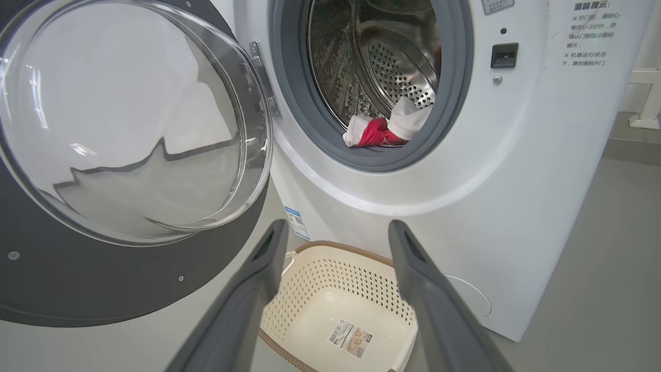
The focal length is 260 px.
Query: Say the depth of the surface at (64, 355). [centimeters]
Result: The surface at (64, 355) sits about 58 cm away.
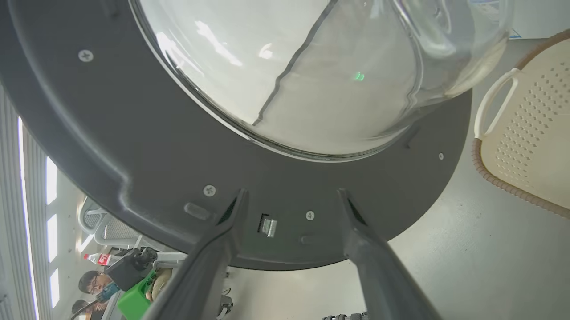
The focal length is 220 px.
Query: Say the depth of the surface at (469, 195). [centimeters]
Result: The surface at (469, 195) sits about 45 cm away.
